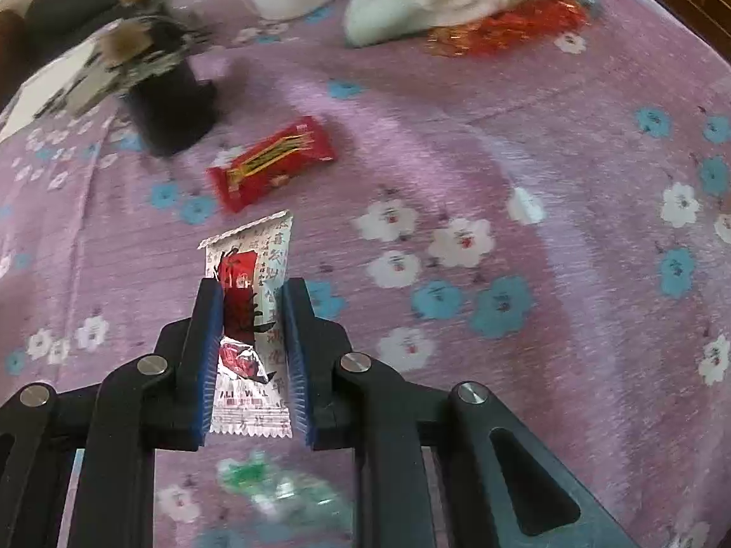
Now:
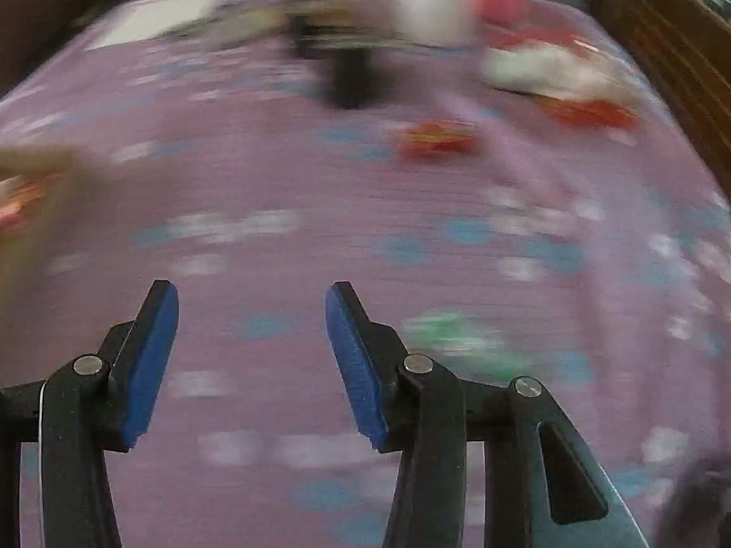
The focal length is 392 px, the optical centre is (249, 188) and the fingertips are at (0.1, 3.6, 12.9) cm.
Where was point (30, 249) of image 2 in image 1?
out of view
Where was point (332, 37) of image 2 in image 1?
[138, 69]
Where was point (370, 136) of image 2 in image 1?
[198, 182]
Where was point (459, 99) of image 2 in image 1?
[303, 87]
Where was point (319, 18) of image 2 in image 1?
[120, 54]
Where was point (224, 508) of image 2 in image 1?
out of view
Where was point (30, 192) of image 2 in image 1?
out of view
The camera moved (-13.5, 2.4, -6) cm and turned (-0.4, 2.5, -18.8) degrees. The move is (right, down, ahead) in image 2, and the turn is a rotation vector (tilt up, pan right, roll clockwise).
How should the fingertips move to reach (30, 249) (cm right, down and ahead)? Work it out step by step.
Match in image 1: out of view, so can't triangulate
Depth ~ 25.5 cm
Right of the camera ~ -16.2 cm
Down from the camera ~ 4.5 cm
Offset = (right, down, depth) - fingertips = (-16.2, 4.5, 25.5) - (0.1, 3.6, 12.9) = (-16.3, 0.9, 12.6) cm
Would closing now pinch that exact spot? no
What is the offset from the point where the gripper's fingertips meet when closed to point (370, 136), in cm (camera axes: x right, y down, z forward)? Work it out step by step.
Match in image 1: (198, 182)
Lens distortion: small
With the camera's turn undone = (198, 182) rotated by (0.4, -2.5, 18.8) degrees = (186, 160)
Disparity in x = 186 - 370 = -184 px
Pixels from centre = 186 - 249 = -63 px
Depth = (focal length * move right - pixels from centre * move ahead) / disparity = (392 * (-13.5) - (-63) * (-6)) / (-184) = (-5292 - 378) / (-184) = -5670 / (-184) = 30.8 cm
Right of the camera ~ 10.0 cm
Down from the camera ~ -4.3 cm
Offset = (right, down, depth) - fingertips = (10.0, -4.3, 30.8) - (0.1, 3.6, 12.9) = (9.9, -7.9, 17.9) cm
Would closing now pinch that exact spot? no
